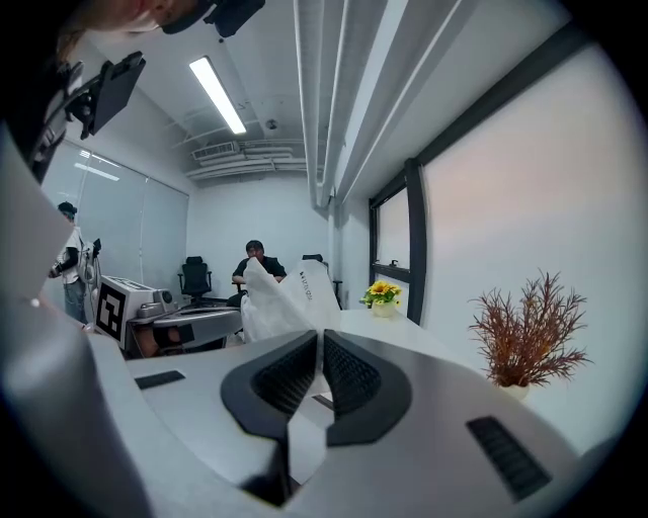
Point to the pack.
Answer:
(277, 299)

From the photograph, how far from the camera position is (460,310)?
677mm

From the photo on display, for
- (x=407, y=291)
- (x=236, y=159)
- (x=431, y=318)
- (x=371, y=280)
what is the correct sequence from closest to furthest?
(x=431, y=318), (x=407, y=291), (x=371, y=280), (x=236, y=159)

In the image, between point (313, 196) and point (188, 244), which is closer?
point (313, 196)

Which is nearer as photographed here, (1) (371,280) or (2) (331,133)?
(2) (331,133)

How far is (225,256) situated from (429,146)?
350.9 cm

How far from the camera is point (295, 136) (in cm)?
241.9

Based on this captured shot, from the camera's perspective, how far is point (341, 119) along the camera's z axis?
33.17 inches

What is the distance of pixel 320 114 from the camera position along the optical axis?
190.1 cm

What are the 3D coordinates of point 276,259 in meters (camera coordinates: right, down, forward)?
(-0.589, 0.029, 1.895)

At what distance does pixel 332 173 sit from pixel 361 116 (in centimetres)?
79.9

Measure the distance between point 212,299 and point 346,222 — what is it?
3.15 metres

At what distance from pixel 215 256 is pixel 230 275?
53.1cm

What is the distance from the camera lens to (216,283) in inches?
112.49

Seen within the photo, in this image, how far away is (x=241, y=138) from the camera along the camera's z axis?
91.33 inches

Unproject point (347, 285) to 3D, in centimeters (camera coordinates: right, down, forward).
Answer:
(34.4, 40.5, 213.0)

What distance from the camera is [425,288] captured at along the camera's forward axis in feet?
3.30

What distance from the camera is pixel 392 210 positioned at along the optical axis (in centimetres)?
145.1
